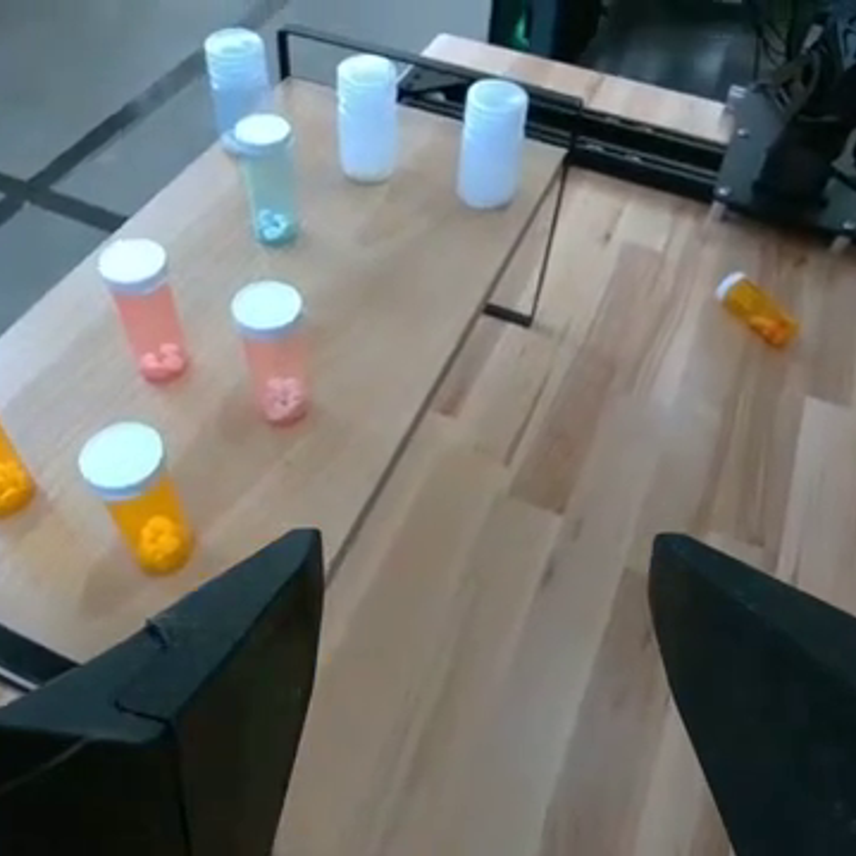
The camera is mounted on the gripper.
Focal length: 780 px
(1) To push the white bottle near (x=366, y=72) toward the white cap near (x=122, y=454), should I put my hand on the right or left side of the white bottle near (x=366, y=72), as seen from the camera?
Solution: Right.
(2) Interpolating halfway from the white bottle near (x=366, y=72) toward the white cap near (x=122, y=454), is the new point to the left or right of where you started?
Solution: Left.
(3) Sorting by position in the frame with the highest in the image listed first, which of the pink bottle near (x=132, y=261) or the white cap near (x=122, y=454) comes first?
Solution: The pink bottle.
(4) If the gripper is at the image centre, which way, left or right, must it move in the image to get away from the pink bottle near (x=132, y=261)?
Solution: Right.
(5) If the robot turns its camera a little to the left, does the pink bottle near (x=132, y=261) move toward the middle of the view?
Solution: Yes.
